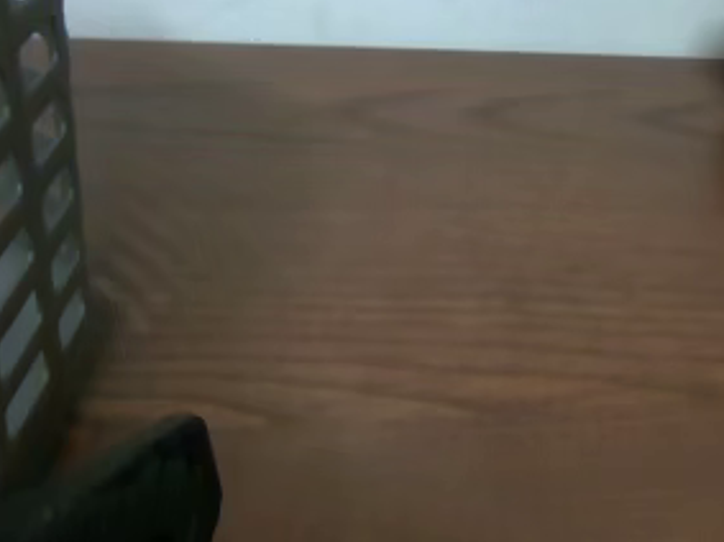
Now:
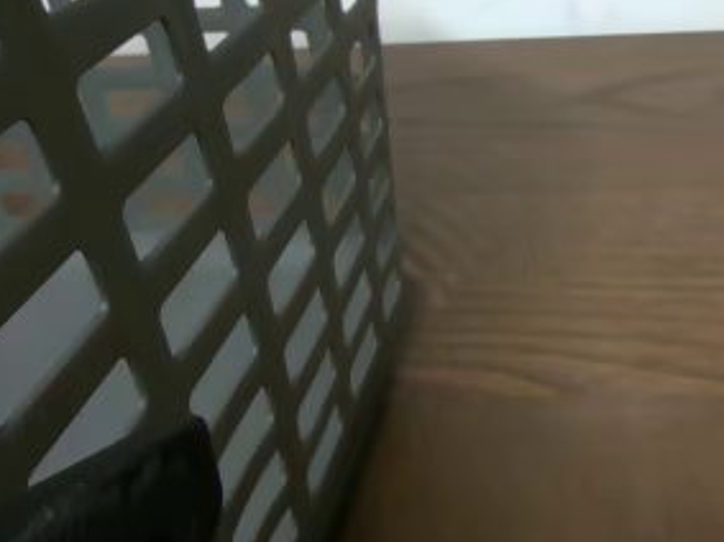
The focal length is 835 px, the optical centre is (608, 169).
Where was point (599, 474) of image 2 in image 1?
[309, 507]
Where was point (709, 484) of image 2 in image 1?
[425, 510]
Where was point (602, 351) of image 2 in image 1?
[323, 376]
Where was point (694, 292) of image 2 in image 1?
[425, 314]
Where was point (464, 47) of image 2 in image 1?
[196, 48]
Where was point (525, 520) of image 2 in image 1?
out of view
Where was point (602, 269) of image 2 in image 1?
[330, 290]
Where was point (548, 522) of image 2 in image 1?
out of view
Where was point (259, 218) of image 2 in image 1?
out of view
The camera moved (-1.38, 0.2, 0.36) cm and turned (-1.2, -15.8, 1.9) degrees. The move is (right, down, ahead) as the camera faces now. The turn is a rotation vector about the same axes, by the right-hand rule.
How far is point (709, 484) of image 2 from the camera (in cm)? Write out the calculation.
Match in image 1: (425, 510)
Lens distortion: small
Without the rotation = (425, 510) rotated by (1.2, 15.8, -1.9) degrees = (669, 485)
Shift in x = 669 - 709 = -40 px
Pixels from centre = 669 - 608 = 61 px
Depth = (focal length × move right - pixels from centre × move ahead) / shift = (835 × (-1.38) - 61 × 0.36) / (-40) = (-1152.3 - 21.96) / (-40) = -1174.26 / (-40) = 29.4 cm
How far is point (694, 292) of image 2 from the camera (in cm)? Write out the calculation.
Match in image 1: (425, 314)
Lens distortion: small
Without the rotation = (425, 314) rotated by (1.2, 15.8, -1.9) degrees = (663, 295)
Shift in x = 663 - 694 = -31 px
Pixels from centre = 663 - 608 = 55 px
Depth = (focal length × move right - pixels from centre × move ahead) / shift = (835 × (-1.38) - 55 × 0.36) / (-31) = (-1152.3 - 19.8) / (-31) = -1172.1 / (-31) = 37.8 cm
